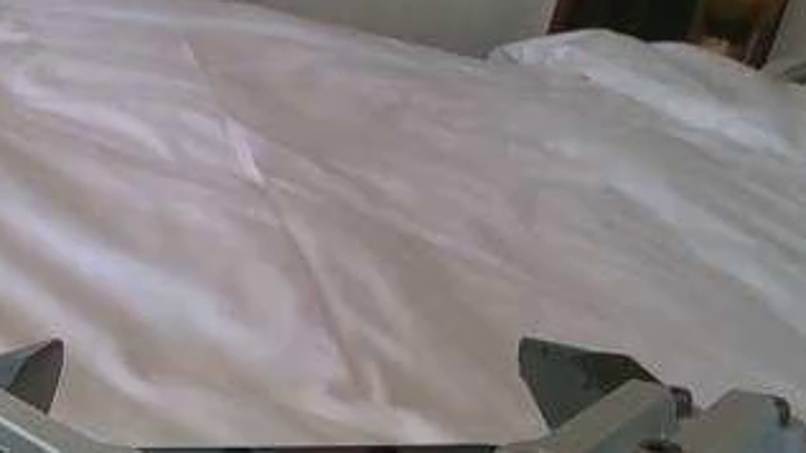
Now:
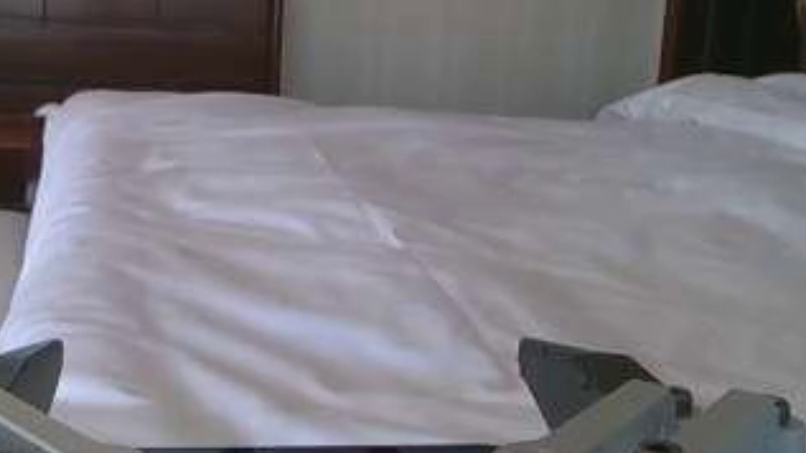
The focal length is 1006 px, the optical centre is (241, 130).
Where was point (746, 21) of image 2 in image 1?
out of view
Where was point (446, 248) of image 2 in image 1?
[311, 189]
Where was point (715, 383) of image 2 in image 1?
hidden
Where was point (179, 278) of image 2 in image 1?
out of view
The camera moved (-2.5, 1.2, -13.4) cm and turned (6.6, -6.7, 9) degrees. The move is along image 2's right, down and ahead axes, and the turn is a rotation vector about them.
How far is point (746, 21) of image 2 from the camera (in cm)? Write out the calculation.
Same point in image 1: out of view, so can't triangulate
Depth ≈ 372.5 cm
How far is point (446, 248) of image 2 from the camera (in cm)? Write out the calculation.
Same point in image 1: (311, 189)
Lens distortion: small
With the camera's turn undone = (311, 189) rotated by (-6.6, 6.7, -9) degrees = (450, 287)
Shift in y = 287 - 248 = 39 px
Pixels from centre = 287 - 130 = 157 px
Depth = (focal length · move down - pixels from centre · move ahead) / shift = (1006 · 1.2 - 157 · (-13.4)) / 39 = (1207.2 - (-2103.8)) / 39 = 3311 / 39 = 84.9 cm
